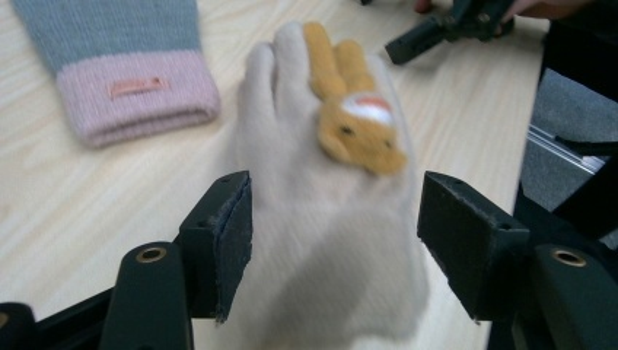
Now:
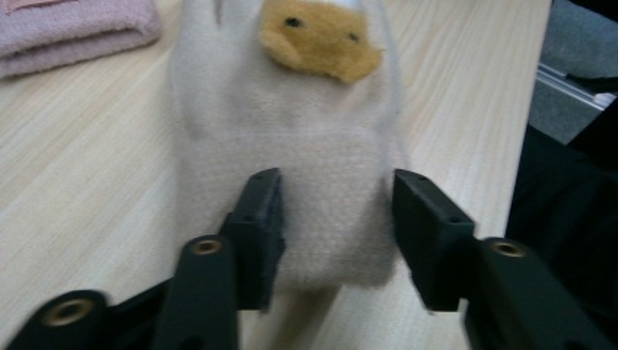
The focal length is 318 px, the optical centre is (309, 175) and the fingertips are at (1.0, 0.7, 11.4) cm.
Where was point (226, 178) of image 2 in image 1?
[283, 243]
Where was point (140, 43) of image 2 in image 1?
[204, 120]
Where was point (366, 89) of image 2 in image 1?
[392, 180]
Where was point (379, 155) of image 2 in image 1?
[403, 231]
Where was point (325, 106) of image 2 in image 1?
[361, 191]
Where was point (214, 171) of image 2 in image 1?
[274, 237]
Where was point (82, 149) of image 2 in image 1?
[155, 208]
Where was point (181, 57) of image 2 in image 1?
[246, 140]
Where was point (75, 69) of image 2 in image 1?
[150, 139]
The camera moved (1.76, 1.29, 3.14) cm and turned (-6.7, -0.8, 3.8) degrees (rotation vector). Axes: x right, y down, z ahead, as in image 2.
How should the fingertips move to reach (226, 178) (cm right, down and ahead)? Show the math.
Match in image 1: (283, 243)
Lens distortion: small
Corrected for the turn = (283, 243) rotated by (6.7, 0.8, -3.8) degrees = (291, 206)
Parallax in x = 291 - 226 = 65 px
Pixels from centre = 291 - 309 = -18 px
Depth = (focal length * move right - pixels from centre * move ahead) / parallax = (318 * 1.76 - (-18) * 3.14) / 65 = (559.68 - (-56.52)) / 65 = 616.2 / 65 = 9.5 cm
Right of the camera = (x - centre x) * depth / focal length = (226 - 309) * 9.5 / 318 = -2.5 cm
Down from the camera = (y - centre y) * depth / focal length = (178 - 175) * 9.5 / 318 = 0.1 cm
From the fingertips = (right, down, depth) - fingertips = (-2.5, 0.1, 9.5) - (1.0, 0.7, 11.4) = (-3.5, -0.6, -1.9) cm
Between the fingers? maybe
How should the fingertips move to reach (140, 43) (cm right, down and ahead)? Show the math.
Match in image 1: (204, 120)
Lens distortion: small
Corrected for the turn = (204, 120) rotated by (6.7, 0.8, -3.8) degrees = (201, 88)
Parallax in x = 201 - 140 = 61 px
Pixels from centre = 201 - 309 = -108 px
Depth = (focal length * move right - pixels from centre * move ahead) / parallax = (318 * 1.76 - (-108) * 3.14) / 61 = (559.68 - (-339.12)) / 61 = 898.8 / 61 = 14.7 cm
Right of the camera = (x - centre x) * depth / focal length = (140 - 309) * 14.7 / 318 = -7.8 cm
Down from the camera = (y - centre y) * depth / focal length = (43 - 175) * 14.7 / 318 = -6.1 cm
From the fingertips = (right, down, depth) - fingertips = (-7.8, -6.1, 14.7) - (1.0, 0.7, 11.4) = (-8.8, -6.8, 3.3) cm
Between the fingers? no
